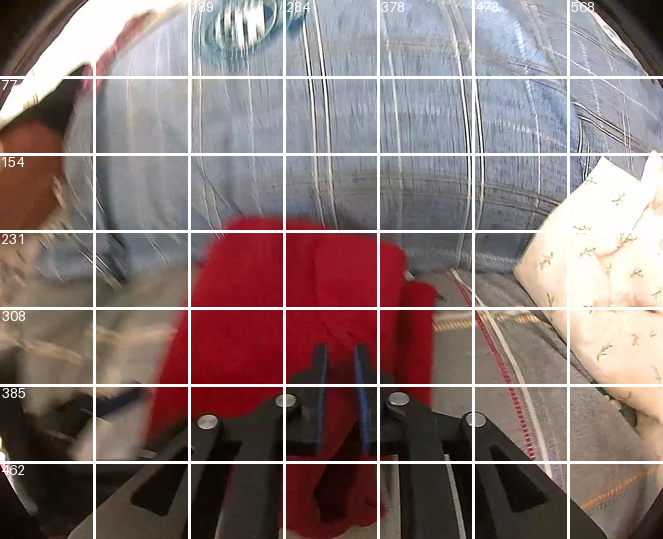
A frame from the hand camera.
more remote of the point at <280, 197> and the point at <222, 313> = point at <280, 197>
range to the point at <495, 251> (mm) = 229
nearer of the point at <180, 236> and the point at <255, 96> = point at <255, 96>
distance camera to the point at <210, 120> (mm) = 227
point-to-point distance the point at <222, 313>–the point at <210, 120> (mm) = 225
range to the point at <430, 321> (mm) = 203
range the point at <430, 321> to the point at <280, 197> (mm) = 196
